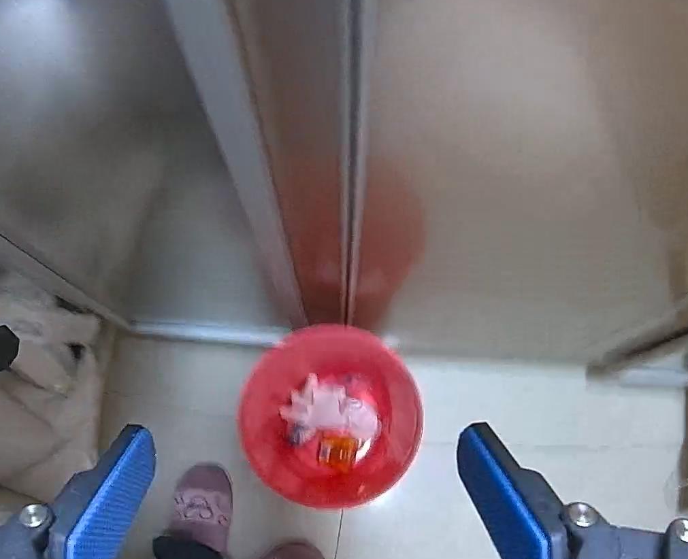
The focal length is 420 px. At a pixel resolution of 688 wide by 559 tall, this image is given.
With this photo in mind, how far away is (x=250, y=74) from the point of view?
15.1cm

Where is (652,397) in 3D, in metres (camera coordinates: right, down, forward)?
(0.684, 0.236, 0.699)

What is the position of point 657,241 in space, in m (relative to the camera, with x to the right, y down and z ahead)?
(0.231, -0.033, 0.241)

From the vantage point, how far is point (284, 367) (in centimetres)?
53.0

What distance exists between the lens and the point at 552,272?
0.326 meters

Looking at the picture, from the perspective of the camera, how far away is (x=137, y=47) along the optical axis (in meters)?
0.129

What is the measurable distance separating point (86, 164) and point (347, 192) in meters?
0.160

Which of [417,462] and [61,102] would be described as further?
[417,462]

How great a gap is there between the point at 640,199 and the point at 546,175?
2.71 inches

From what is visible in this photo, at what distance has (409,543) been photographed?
0.600 metres

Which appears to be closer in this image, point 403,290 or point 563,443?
point 403,290

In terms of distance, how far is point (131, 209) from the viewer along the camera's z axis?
0.870ft

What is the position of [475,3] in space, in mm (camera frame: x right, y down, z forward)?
(44, -91, 110)

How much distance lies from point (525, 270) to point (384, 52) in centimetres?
25.0

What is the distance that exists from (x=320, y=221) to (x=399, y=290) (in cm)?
15.3

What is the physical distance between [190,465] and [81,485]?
0.667 m

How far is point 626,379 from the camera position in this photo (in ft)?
2.107

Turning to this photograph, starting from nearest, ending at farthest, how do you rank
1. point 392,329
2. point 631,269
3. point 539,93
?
point 539,93, point 631,269, point 392,329

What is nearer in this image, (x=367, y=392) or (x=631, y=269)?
(x=631, y=269)

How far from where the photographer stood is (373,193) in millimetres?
245

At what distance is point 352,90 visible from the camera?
16.0 centimetres

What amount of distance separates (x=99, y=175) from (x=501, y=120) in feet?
0.751

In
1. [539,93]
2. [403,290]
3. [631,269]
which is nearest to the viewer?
[539,93]
